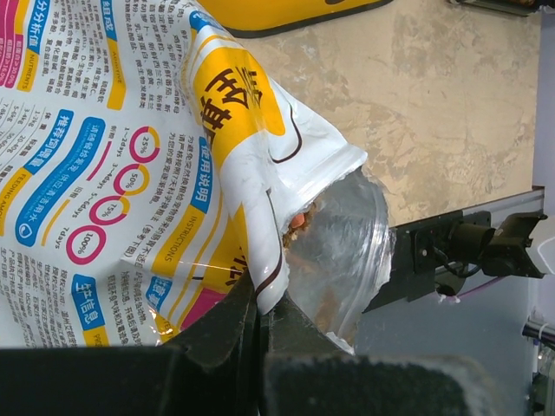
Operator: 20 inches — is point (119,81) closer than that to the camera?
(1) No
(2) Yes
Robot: 2
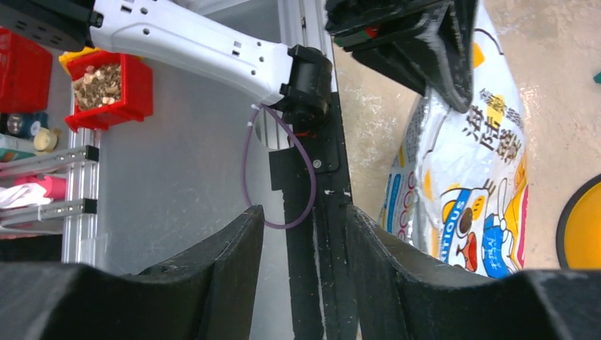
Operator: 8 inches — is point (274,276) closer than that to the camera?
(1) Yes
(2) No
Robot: 2
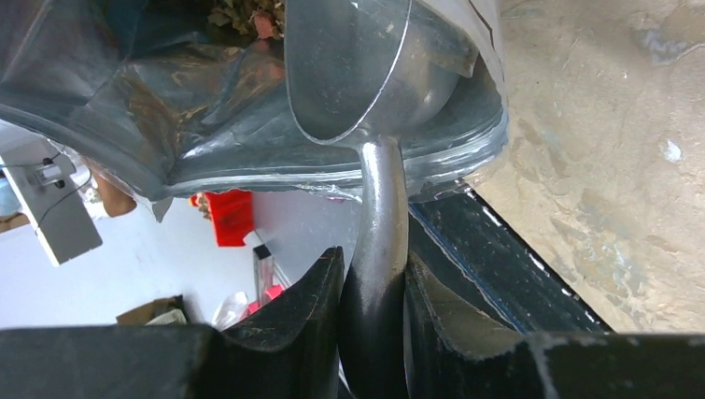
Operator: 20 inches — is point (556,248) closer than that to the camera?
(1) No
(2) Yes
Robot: 2
